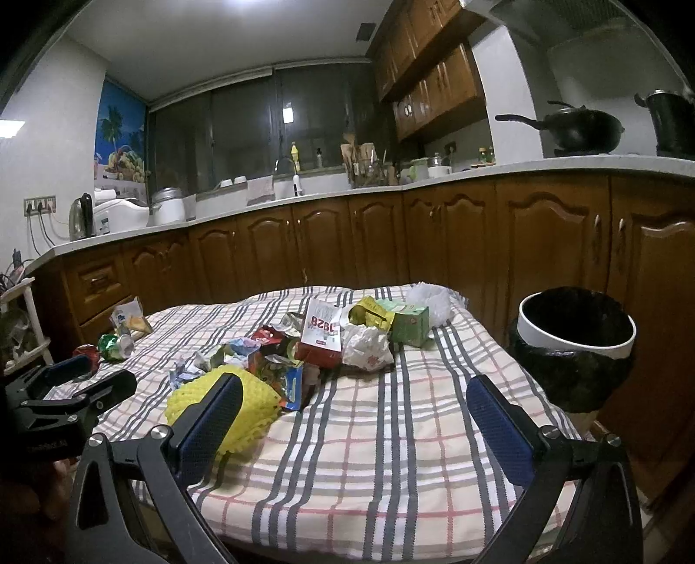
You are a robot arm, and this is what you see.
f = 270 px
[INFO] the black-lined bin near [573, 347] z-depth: 0.223 meters.
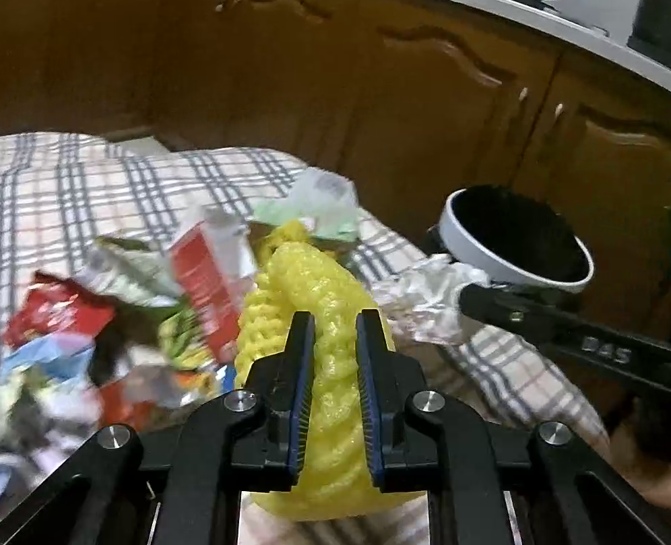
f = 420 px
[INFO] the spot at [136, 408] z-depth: 0.181 meters.
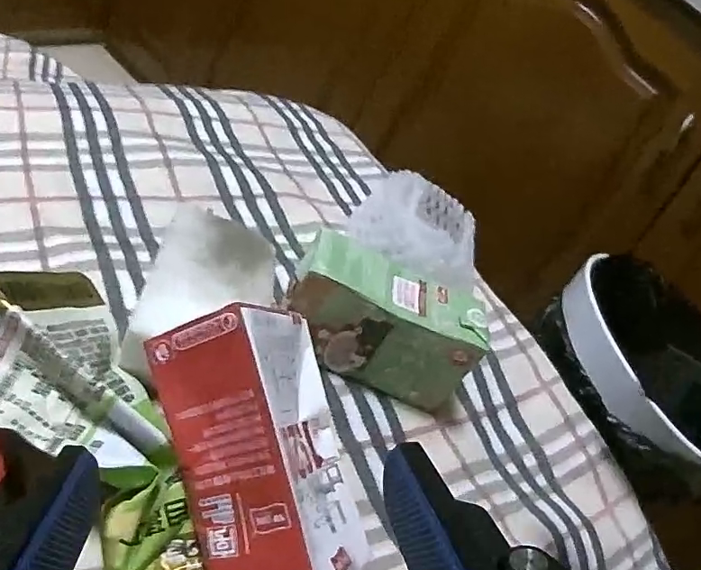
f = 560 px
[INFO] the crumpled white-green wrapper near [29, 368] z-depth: 0.146 meters.
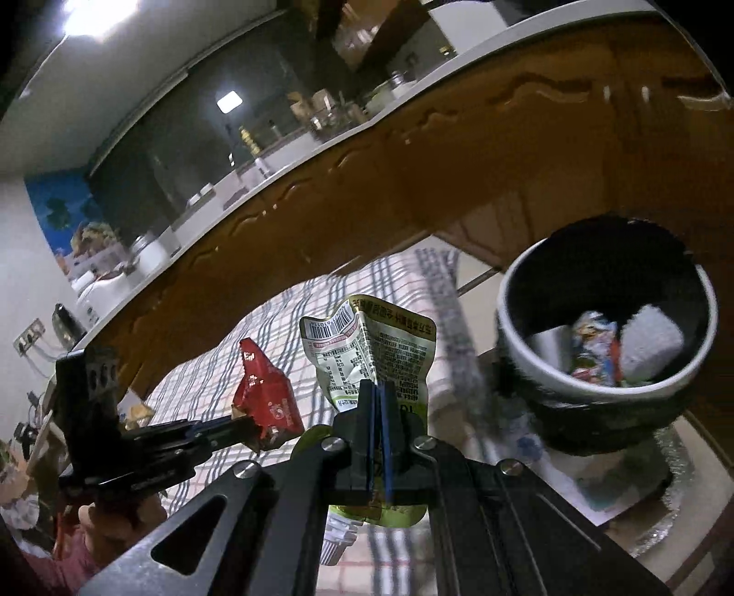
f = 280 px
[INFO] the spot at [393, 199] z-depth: 1.514 meters.
